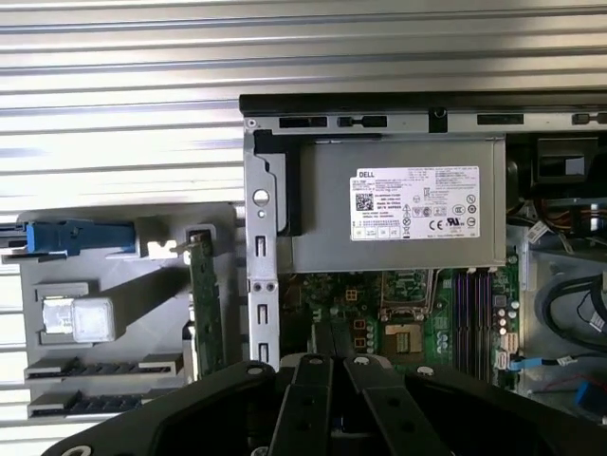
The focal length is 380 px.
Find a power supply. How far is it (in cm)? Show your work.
Pixel: (408, 215)
Edge pixels: (301, 207), (503, 201)
Span in pixels = √((503 - 301)² + (207 - 201)²) = 202 px
Actual span ≈ 12.2 cm
Distance = focal length × actual span / span in pixels = 380 × 12.2 / 202 = 23.0 cm
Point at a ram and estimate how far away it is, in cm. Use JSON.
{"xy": [100, 366], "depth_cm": 36.6}
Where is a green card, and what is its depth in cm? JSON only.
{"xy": [204, 304], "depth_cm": 31.8}
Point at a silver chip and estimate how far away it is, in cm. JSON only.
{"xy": [82, 317], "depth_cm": 23.6}
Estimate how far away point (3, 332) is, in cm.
38.1
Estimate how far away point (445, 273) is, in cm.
37.0
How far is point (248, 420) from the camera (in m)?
0.105
